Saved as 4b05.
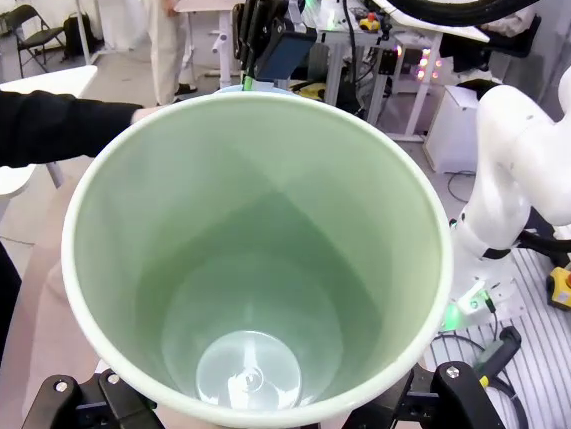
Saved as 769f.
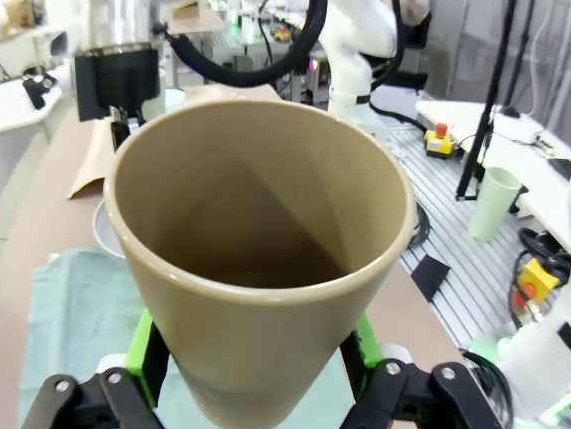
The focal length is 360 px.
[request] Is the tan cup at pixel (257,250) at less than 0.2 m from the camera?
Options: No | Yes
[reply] Yes
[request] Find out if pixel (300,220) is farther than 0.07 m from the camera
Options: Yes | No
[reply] Yes
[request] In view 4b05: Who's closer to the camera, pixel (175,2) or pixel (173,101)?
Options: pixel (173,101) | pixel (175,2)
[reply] pixel (175,2)
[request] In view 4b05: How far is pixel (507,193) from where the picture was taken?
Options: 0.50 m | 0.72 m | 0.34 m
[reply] 0.50 m
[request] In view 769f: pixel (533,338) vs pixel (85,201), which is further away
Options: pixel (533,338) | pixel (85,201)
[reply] pixel (85,201)
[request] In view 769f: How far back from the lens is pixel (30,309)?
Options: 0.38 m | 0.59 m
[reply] 0.38 m
